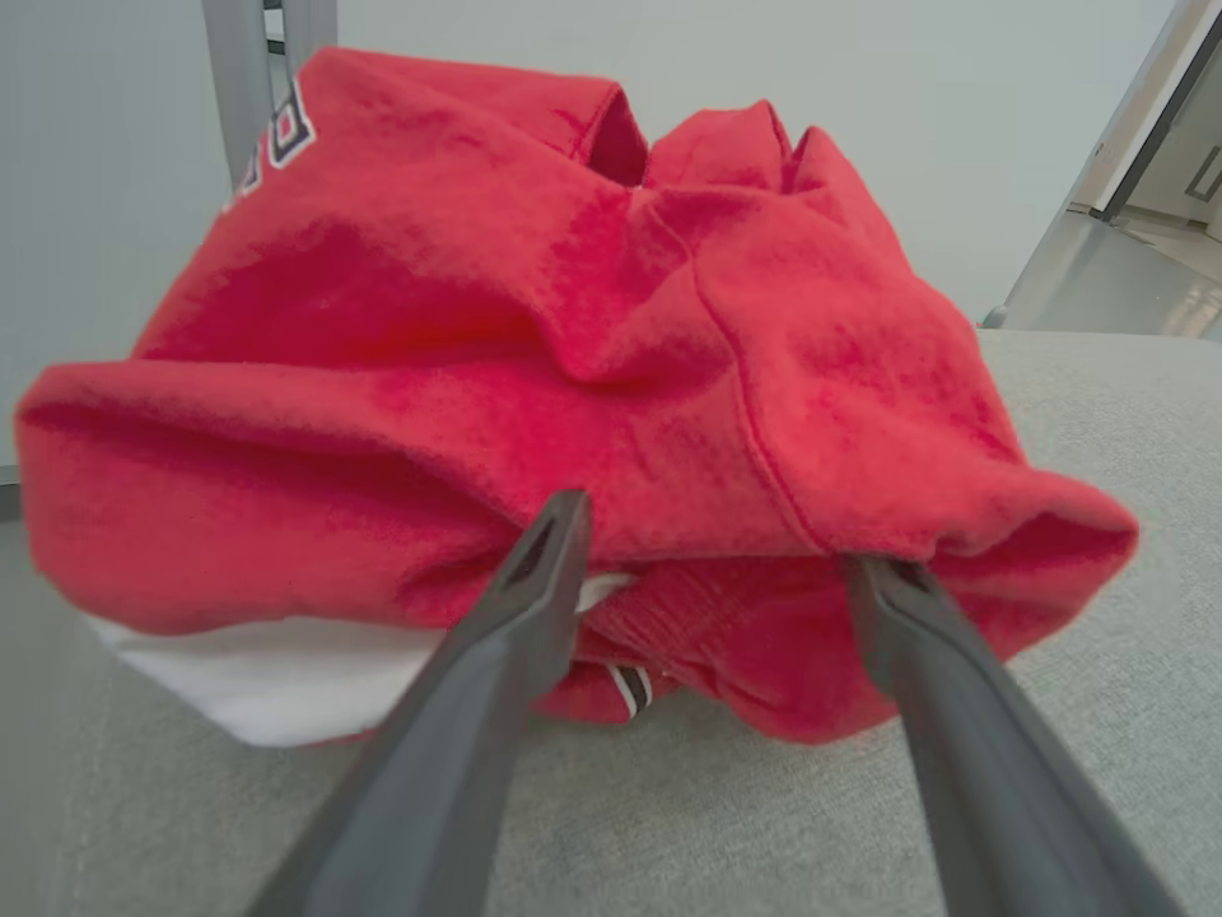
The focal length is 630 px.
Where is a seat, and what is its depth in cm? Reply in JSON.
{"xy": [1214, 536], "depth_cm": 32.3}
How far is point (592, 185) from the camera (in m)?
0.123
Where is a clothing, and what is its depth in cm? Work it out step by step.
Location: (591, 317)
Edge pixels: (20, 399), (997, 393)
Apparent size = √((997 − 20)² + (399 − 393)²) = 977 px
True size ≈ 17.3 cm
Depth = focal length × true size ÷ apparent size = 630 × 17.3 ÷ 977 = 11.2 cm
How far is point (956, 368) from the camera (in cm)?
11.1
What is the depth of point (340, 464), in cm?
11.5
